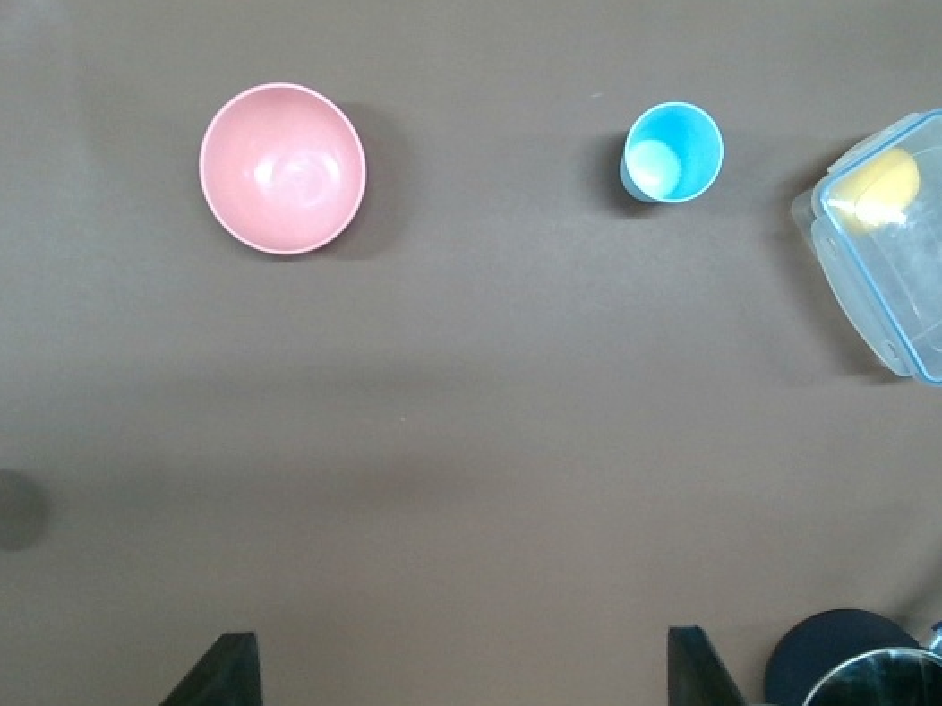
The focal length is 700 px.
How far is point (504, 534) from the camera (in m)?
0.660
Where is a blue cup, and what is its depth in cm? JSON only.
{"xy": [674, 147], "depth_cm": 60.6}
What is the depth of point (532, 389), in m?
0.641
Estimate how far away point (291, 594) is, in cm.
66.4
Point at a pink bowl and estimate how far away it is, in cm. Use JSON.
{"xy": [283, 156], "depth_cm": 59.4}
